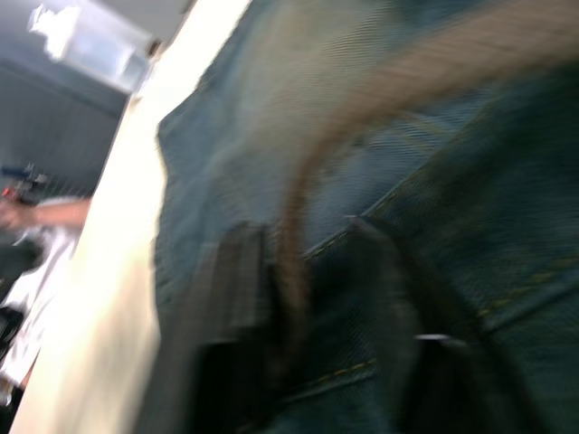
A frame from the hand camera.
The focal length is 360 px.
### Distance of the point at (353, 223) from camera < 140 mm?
Yep.

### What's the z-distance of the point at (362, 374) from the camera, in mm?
85 mm.

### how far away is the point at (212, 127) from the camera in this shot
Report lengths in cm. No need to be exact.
22 cm.

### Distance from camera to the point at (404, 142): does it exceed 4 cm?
Yep.

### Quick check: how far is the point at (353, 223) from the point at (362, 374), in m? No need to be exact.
0.04 m.

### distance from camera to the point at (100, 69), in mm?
570 mm.

